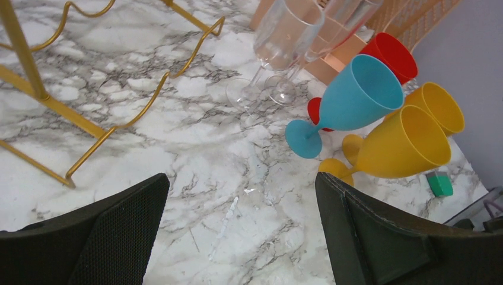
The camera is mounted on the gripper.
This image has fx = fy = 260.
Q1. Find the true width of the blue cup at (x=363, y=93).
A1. I'd estimate 7.3 centimeters.

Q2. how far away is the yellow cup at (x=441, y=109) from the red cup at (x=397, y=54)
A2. They're about 10.6 centimeters apart.

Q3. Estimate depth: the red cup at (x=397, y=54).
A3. I'd say 39.5 centimeters.

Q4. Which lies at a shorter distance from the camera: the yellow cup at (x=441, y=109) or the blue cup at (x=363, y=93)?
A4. It looks like the blue cup is nearer.

